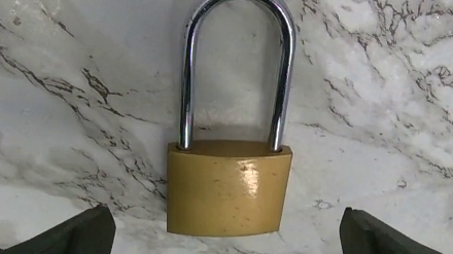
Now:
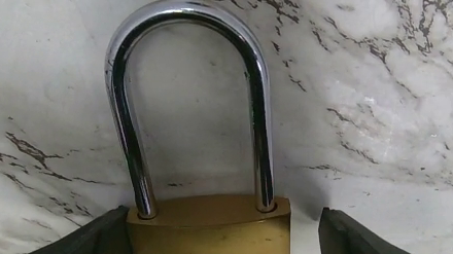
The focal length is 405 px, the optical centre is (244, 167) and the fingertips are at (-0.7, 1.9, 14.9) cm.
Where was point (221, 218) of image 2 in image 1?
[241, 153]
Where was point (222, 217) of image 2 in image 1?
[243, 153]
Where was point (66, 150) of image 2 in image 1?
[127, 89]
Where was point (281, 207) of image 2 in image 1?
[285, 150]
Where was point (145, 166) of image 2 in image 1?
[192, 105]
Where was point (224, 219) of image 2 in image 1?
[246, 154]
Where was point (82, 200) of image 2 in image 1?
[127, 135]
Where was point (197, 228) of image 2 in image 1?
[225, 158]
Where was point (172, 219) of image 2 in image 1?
[204, 152]
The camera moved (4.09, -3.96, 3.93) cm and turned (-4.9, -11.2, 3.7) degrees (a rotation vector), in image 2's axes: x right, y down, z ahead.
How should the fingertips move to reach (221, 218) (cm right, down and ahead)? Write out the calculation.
Match in image 1: (241, 153)
Lens distortion: small
Corrected for the turn = (241, 153) rotated by (4.9, 11.2, -3.7) degrees = (319, 115)
Shift in y = 115 - 218 = -103 px
Pixels from centre = 115 - 167 = -52 px
Depth = (focal length * move down - pixels from centre * move ahead) / shift = (405 * (-3.96) - (-52) * 3.93) / (-103) = (-1603.8 - (-204.36)) / (-103) = -1399.44 / (-103) = 13.6 cm
Right of the camera = (x - centre x) * depth / focal length = (221 - 244) * 13.6 / 405 = -0.8 cm
Down from the camera = (y - centre y) * depth / focal length = (218 - 167) * 13.6 / 405 = 1.7 cm
Offset = (right, down, depth) - fingertips = (-0.8, 1.7, 13.6) - (-0.7, 1.9, 14.9) = (-0.1, -0.2, -1.3) cm
If I closed now, would that point be between the fingertips? maybe
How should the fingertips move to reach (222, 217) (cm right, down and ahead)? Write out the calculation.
Match in image 1: (243, 153)
Lens distortion: small
Corrected for the turn = (243, 153) rotated by (4.9, 11.2, -3.7) degrees = (321, 115)
Shift in y = 115 - 217 = -102 px
Pixels from centre = 115 - 167 = -52 px
Depth = (focal length * move down - pixels from centre * move ahead) / shift = (405 * (-3.96) - (-52) * 3.93) / (-102) = (-1603.8 - (-204.36)) / (-102) = -1399.44 / (-102) = 13.7 cm
Right of the camera = (x - centre x) * depth / focal length = (222 - 244) * 13.7 / 405 = -0.7 cm
Down from the camera = (y - centre y) * depth / focal length = (217 - 167) * 13.7 / 405 = 1.7 cm
Offset = (right, down, depth) - fingertips = (-0.7, 1.7, 13.7) - (-0.7, 1.9, 14.9) = (0.0, -0.2, -1.2) cm
If I closed now, would that point be between the fingertips? maybe
